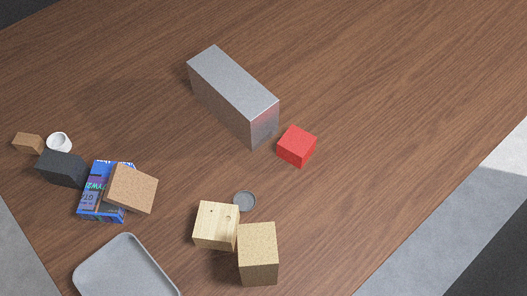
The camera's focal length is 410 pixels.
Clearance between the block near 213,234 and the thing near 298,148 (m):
0.171 m
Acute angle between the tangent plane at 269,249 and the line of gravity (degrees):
90 degrees
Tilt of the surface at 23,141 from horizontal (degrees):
1 degree
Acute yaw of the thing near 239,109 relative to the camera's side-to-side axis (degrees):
48 degrees
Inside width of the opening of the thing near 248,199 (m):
0.048 m
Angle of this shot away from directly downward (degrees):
31 degrees
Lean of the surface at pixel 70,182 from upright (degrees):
0 degrees
